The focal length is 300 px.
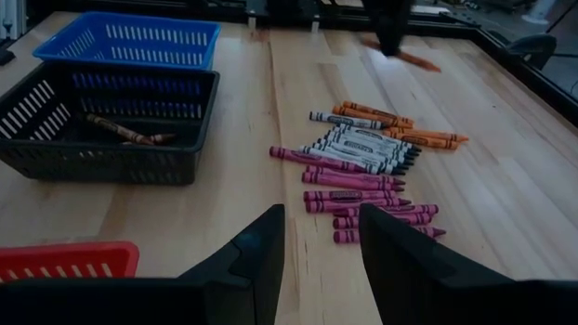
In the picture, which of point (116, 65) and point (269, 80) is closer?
point (116, 65)

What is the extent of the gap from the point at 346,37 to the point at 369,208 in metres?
0.477

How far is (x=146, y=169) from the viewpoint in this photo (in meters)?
0.230

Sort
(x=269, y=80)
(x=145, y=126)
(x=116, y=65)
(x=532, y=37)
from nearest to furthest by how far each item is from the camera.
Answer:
(x=116, y=65) → (x=145, y=126) → (x=269, y=80) → (x=532, y=37)

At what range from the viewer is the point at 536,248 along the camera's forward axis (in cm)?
24.0

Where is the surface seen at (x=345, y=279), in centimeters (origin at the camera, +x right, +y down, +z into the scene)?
(3.8, 8.0, 20.5)

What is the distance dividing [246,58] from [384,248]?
0.392 metres

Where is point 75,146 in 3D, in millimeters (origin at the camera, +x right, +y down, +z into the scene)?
(-146, -11, 206)

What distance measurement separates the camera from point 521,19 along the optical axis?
334.9cm

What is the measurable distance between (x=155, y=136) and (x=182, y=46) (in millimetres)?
149

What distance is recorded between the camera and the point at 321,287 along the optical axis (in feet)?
0.655

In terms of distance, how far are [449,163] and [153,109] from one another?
0.989 ft

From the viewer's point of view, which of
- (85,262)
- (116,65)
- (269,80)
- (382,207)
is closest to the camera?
(85,262)

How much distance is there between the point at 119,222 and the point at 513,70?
0.582m

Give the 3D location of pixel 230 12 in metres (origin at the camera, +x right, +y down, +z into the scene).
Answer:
(-0.096, -0.247, 0.498)

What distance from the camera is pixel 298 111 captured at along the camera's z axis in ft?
1.128

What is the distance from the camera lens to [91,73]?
274mm

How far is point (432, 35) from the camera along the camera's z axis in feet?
1.849

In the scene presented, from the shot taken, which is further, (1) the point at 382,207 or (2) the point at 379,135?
(2) the point at 379,135

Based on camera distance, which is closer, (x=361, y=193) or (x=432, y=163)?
(x=361, y=193)

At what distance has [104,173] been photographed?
9.16 inches

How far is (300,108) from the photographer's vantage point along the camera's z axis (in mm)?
349

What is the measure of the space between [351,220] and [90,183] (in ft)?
0.690
